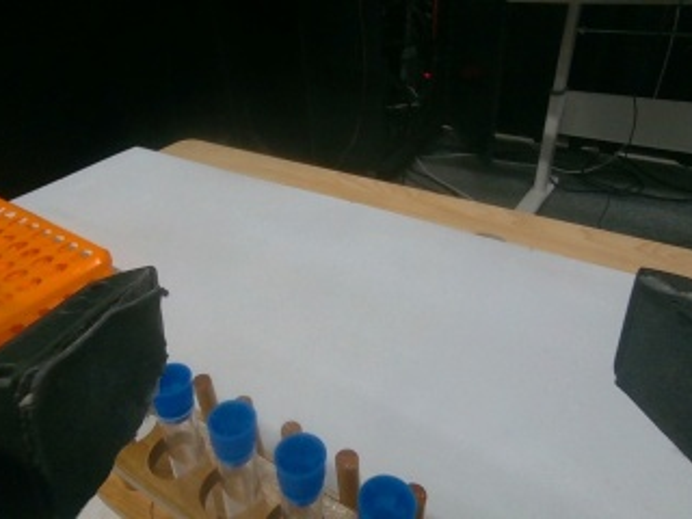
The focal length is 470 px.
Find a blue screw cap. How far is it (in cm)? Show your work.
Position in the image: (174, 398)
Edges: (174, 364), (174, 420)
Size in the image = 420 - 364 = 56 px
Actual size: about 2.1 cm
Depth = focal length * actual size / size in the image = 470 * 2.1 / 56 = 17.6 cm
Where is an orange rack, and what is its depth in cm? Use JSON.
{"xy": [22, 262], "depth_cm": 39.0}
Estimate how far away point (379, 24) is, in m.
1.524
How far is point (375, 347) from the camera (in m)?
0.351
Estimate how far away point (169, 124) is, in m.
1.533
